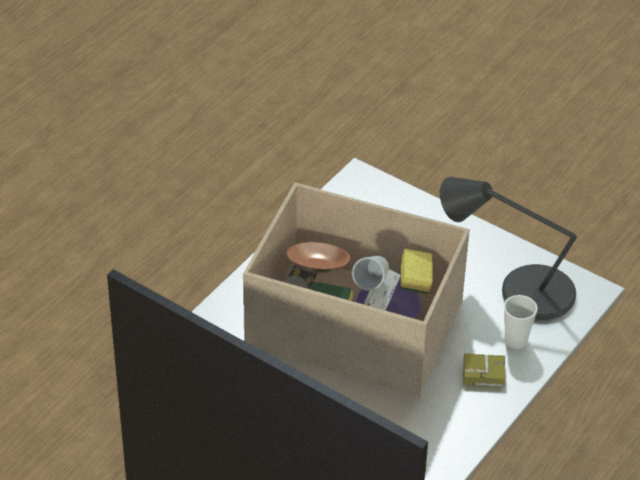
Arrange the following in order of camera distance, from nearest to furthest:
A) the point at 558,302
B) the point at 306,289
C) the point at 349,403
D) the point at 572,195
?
the point at 349,403, the point at 306,289, the point at 558,302, the point at 572,195

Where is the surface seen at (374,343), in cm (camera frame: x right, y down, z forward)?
(11.3, 21.4, 384.7)

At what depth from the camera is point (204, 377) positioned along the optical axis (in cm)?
372.3

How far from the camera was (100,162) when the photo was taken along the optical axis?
572.8 cm

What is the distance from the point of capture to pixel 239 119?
19.300 feet

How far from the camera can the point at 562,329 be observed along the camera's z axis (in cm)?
405.0

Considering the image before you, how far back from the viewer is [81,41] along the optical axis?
6152 mm

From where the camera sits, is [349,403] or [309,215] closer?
[349,403]

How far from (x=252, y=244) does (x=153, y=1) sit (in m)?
1.23

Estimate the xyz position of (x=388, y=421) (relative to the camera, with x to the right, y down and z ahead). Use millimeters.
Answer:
(127, 338, 3456)

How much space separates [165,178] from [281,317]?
185.9 cm

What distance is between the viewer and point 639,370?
5.15 metres

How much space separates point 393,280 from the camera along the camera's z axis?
156.27 inches

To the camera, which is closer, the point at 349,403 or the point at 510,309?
the point at 349,403

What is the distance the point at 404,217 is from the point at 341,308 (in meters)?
0.29

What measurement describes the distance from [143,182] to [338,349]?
6.240ft

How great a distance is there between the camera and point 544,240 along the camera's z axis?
217.03 inches
